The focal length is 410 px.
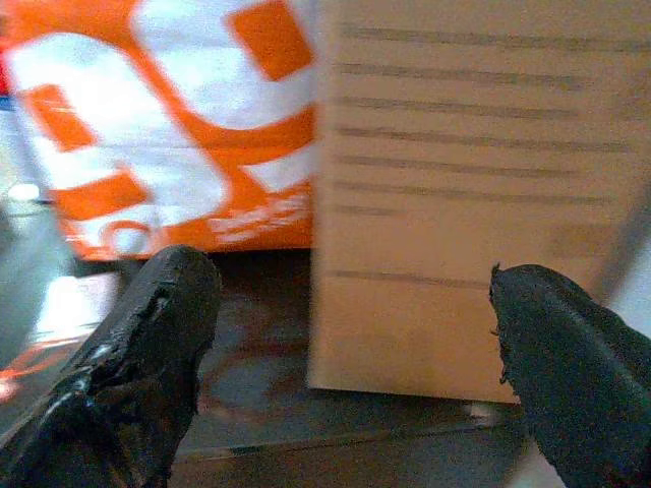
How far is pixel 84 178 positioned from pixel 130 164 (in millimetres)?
49

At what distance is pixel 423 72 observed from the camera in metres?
0.187

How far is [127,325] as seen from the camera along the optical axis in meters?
0.067

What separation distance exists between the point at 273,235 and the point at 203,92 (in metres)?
0.154

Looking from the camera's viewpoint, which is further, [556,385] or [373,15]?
[373,15]

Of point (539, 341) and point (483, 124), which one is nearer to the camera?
point (539, 341)

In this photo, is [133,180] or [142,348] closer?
[142,348]

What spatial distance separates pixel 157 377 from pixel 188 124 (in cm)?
33.6

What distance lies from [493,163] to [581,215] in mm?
58

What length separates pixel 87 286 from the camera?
42.8cm

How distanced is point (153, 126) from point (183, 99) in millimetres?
40

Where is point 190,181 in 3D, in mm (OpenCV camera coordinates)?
(-130, -55, 396)

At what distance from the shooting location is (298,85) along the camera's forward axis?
1.124ft

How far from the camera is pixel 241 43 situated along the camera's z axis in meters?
0.324

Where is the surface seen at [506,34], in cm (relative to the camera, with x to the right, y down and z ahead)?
(7.6, -8.6, 17.2)

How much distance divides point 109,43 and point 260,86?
12.3 centimetres

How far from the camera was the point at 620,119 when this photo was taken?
0.608 feet

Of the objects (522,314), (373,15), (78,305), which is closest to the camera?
(522,314)

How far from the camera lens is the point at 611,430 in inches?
2.47

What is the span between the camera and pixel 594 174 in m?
0.203

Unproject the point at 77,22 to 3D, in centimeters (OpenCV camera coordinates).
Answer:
(-19.3, -16.9, 32.1)

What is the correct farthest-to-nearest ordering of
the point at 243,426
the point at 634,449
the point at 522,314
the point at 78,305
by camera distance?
the point at 78,305 > the point at 243,426 > the point at 522,314 > the point at 634,449

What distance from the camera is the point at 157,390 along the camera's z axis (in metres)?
0.068
